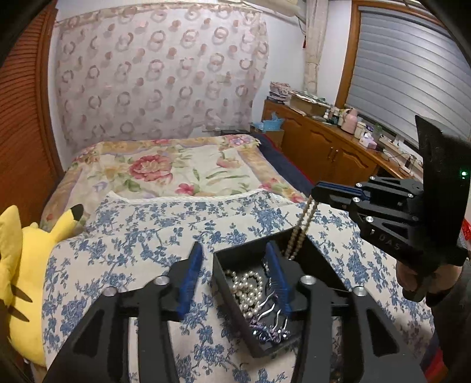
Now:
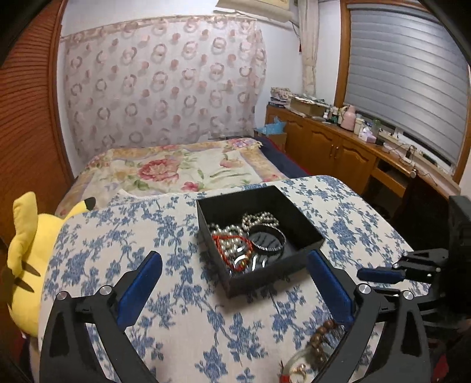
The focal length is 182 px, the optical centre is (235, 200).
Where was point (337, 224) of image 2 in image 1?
[352, 260]
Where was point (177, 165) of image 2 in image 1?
[171, 163]
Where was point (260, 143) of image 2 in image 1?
[259, 141]
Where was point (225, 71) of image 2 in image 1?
[225, 62]
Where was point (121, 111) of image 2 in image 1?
[113, 100]
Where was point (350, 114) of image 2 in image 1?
[352, 117]
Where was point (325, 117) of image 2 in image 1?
[326, 117]
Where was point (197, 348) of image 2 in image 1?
out of view
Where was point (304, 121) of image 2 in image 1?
[303, 119]
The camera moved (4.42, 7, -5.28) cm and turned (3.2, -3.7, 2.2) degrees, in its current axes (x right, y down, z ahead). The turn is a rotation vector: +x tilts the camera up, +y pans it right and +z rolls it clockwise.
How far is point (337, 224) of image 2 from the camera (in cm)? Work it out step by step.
Same point in image 1: (352, 260)
Lens distortion: too large to triangulate
Depth ≈ 30.5 cm
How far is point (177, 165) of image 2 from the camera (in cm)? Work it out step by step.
Same point in image 1: (171, 163)
Lens distortion: small
With the camera's turn undone = (171, 163) rotated by (-3.2, 3.7, -2.2) degrees = (183, 176)
Disparity in y = 176 − 165 = 11 px
Pixels from centre = 176 − 200 = -24 px
Depth = (focal length × move down − pixels from centre × move ahead) ÷ disparity = (182 × 7 − (-24) × (-5.28)) ÷ 11 = (1274 − 126.72) ÷ 11 = 1147.28 ÷ 11 = 104.3 cm
